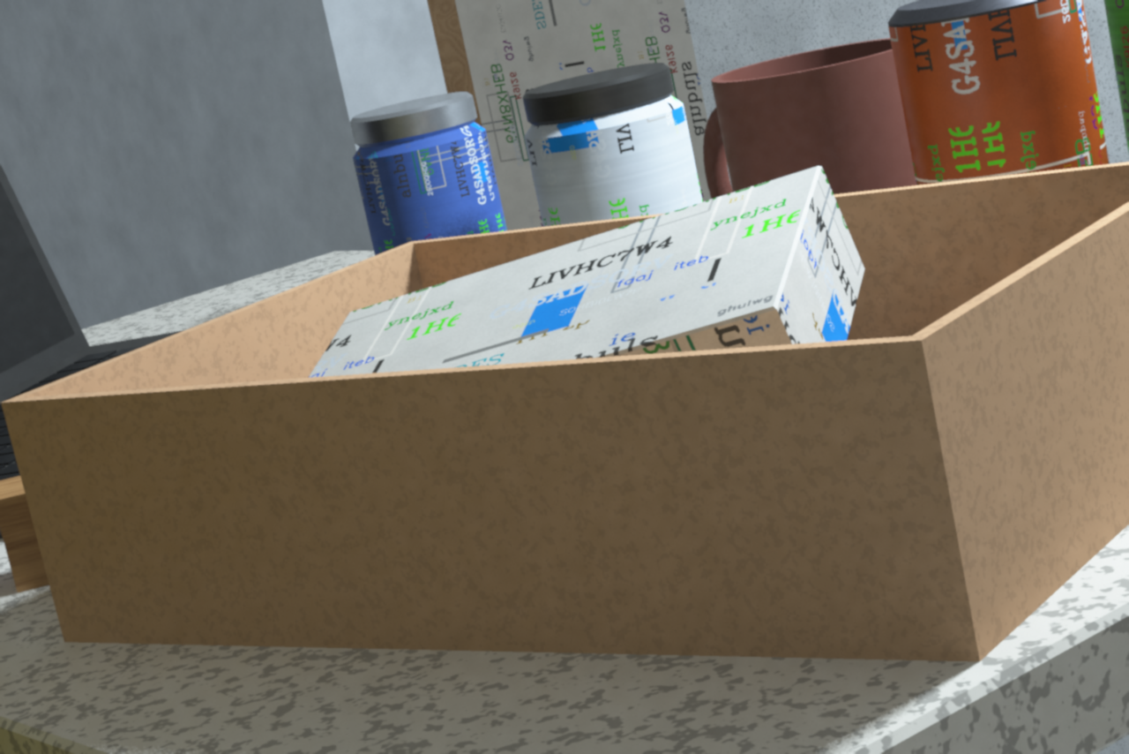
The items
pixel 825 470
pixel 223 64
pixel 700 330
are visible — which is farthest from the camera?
pixel 223 64

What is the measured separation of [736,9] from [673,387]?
107.8 cm

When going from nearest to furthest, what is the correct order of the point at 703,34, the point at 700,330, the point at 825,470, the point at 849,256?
the point at 825,470 < the point at 700,330 < the point at 849,256 < the point at 703,34

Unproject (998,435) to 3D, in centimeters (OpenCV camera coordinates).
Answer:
(10.0, 1.4, 53.8)

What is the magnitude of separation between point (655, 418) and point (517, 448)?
0.043m

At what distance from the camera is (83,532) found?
0.681m

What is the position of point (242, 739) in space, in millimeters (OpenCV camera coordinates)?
(-80, 90, 578)

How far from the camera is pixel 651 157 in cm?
106.2

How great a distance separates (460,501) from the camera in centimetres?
59.6

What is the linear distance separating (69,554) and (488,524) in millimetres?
158

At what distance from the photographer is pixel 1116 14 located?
825 millimetres

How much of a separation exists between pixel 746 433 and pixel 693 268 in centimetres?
11.1

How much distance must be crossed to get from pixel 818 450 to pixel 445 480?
0.110m

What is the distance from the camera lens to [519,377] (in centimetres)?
57.4

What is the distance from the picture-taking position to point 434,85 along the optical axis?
6.369 ft

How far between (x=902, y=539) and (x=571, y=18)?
13.430ft

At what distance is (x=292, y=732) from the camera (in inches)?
22.66

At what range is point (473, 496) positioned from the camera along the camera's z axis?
1.948ft

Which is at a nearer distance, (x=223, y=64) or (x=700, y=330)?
(x=700, y=330)

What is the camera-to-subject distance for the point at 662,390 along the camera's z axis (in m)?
0.552

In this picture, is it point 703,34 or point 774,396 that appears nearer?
point 774,396

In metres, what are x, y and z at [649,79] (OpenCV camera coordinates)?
(0.039, -0.135, 1.063)
